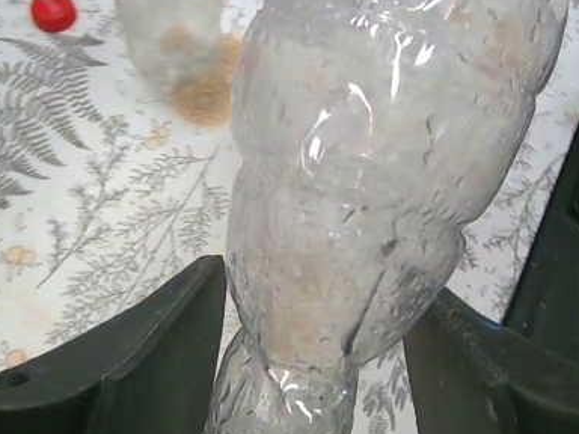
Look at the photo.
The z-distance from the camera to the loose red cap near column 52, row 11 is 40.7 centimetres.
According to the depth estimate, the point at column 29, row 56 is 40.4 centimetres from the camera.
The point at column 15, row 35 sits 41.1 centimetres from the camera.
